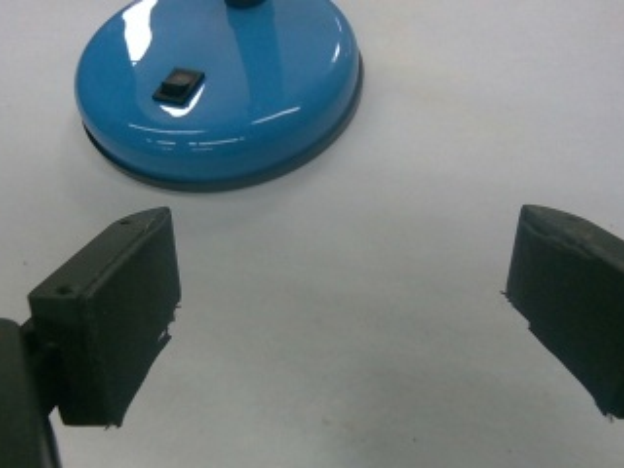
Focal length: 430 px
So how far is the point at <291, 123> from the black rocker switch at <178, 84>? Answer: 2.1 in
At what distance from the camera does the black rocker switch at <178, 84> appear? Answer: 7.2 in
What's the camera depth reading for the point at <291, 123>? Answer: 7.0 in
how far away is the point at <36, 80> from the camera in this shot Answer: 9.2 in
